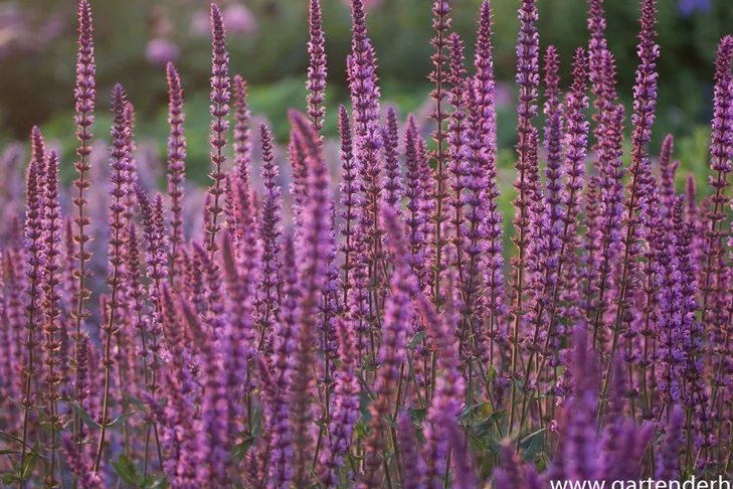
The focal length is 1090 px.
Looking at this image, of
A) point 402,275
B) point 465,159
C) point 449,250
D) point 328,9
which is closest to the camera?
point 402,275

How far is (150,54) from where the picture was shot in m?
15.7

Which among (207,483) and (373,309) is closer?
(207,483)

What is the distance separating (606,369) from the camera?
12.2ft

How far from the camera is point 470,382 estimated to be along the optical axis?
3.32m

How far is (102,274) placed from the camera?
7.38m

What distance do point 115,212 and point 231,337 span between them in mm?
1149

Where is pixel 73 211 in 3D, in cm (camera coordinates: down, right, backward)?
(-25, -221, -830)

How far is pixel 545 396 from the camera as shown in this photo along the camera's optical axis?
352 centimetres

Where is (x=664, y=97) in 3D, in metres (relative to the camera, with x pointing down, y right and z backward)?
(-1.86, 3.77, -13.69)

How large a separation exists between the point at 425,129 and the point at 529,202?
6.92 m

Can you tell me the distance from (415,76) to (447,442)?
14761mm

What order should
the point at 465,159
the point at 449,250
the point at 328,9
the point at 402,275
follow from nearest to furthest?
the point at 402,275, the point at 465,159, the point at 449,250, the point at 328,9

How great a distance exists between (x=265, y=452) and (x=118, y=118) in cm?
118

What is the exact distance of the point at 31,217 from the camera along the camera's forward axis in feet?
11.0

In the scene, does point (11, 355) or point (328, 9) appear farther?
point (328, 9)

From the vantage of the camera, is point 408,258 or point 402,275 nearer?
point 402,275

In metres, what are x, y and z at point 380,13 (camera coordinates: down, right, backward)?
(-3.97, 0.24, -18.69)

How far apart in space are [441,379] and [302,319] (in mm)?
397

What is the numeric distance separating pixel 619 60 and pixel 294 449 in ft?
39.9

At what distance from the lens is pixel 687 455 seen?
11.4 ft

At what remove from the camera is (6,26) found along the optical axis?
1358cm

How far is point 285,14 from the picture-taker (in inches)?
729
